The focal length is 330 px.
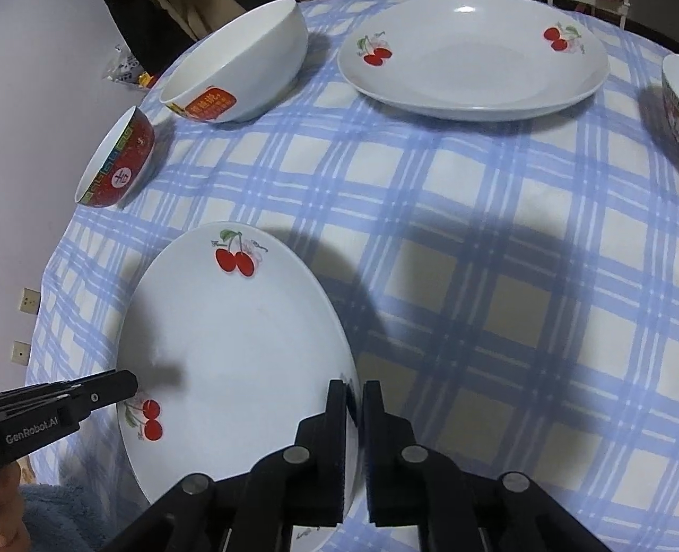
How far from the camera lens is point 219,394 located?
0.562 ft

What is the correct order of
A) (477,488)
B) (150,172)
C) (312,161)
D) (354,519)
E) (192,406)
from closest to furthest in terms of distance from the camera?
(477,488) < (354,519) < (192,406) < (312,161) < (150,172)

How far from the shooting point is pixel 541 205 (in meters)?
0.142

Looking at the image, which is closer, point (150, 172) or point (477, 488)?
point (477, 488)

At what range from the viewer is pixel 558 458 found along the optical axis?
105 millimetres

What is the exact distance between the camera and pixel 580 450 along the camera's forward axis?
102 mm

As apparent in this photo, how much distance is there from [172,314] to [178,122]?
0.226 m

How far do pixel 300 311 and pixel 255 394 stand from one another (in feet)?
0.182

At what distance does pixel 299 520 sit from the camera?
6.1 cm

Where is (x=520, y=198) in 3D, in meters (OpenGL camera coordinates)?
(0.092, 0.042, -0.147)

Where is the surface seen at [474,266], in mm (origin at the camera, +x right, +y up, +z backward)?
(64, 6, -147)

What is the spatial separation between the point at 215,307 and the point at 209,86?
0.147 metres

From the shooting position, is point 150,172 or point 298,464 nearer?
point 298,464

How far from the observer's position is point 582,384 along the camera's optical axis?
0.112 metres

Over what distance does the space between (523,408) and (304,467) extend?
0.343 feet

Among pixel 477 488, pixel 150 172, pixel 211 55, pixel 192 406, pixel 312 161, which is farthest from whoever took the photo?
pixel 150 172

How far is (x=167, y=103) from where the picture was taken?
0.199 metres

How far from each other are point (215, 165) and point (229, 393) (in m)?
0.172

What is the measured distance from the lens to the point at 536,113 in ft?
0.427

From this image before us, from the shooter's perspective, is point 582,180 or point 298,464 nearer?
point 298,464

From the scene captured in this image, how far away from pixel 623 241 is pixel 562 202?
0.040m

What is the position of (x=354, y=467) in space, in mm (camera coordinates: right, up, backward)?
(5, -74, -112)

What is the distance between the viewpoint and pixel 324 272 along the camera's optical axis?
0.175 meters
